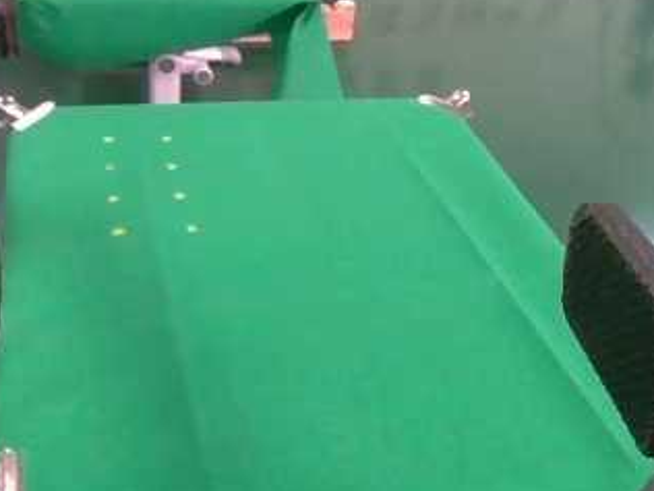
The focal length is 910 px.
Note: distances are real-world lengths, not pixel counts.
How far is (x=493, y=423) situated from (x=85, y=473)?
323 millimetres

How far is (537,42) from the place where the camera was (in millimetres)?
2877

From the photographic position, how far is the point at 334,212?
978mm

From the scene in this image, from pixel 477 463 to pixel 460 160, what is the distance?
1.496 ft

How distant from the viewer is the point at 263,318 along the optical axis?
2.741 feet

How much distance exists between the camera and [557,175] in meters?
2.283

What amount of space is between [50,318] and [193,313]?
0.130 metres

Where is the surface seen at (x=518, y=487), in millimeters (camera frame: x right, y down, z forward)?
(139, 178, 700)

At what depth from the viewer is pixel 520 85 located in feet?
8.658

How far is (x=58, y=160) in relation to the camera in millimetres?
1033

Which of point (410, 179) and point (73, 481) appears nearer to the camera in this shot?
point (73, 481)

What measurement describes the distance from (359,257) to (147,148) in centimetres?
31.5

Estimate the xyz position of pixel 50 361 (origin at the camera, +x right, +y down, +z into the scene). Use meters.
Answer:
(-0.238, 0.099, 0.762)

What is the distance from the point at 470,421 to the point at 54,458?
12.94 inches

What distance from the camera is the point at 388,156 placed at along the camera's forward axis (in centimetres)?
107.8

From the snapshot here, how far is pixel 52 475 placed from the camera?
66.8 centimetres

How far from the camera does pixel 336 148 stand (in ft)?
3.576

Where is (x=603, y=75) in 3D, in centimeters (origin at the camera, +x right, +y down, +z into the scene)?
(79.9, -50.1, 270.9)

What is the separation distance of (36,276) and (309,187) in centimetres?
32.1
